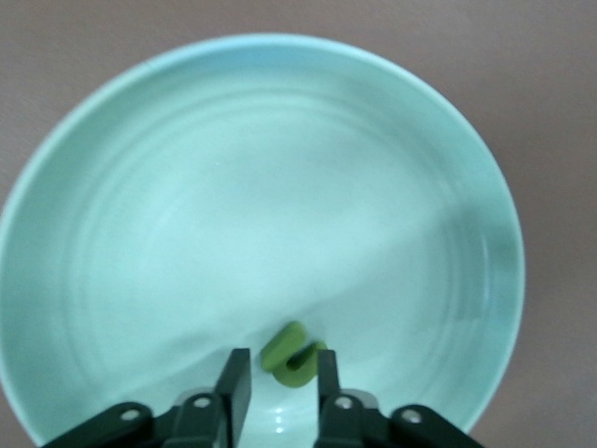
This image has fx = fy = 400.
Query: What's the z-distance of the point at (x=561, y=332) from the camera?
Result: 0.196 m
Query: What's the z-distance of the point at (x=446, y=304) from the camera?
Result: 0.175 m
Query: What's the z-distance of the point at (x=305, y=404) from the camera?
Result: 0.179 m
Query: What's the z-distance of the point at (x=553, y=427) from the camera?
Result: 0.207 m
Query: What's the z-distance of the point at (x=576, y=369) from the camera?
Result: 0.202 m
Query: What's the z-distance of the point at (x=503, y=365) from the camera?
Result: 0.166 m
